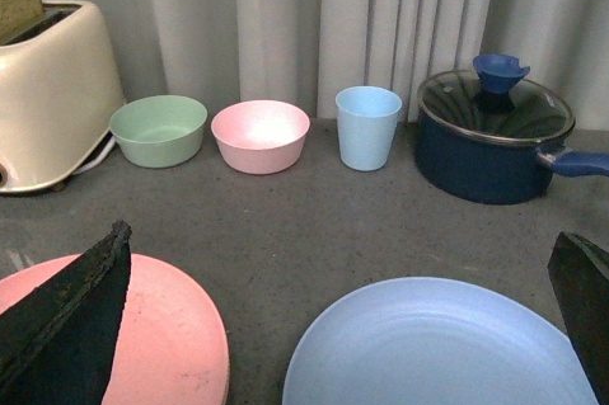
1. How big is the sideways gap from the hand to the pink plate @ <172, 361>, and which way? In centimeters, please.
10.0 to the left
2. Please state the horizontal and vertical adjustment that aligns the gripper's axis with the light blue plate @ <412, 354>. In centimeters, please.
8.1 to the right / 26.8 down
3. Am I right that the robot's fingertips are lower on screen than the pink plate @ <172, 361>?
no
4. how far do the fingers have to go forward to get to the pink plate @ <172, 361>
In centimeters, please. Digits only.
16.2
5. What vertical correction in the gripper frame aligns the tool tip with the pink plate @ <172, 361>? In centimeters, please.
26.4 down
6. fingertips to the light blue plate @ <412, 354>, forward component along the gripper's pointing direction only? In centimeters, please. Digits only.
17.2
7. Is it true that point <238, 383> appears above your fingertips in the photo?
no
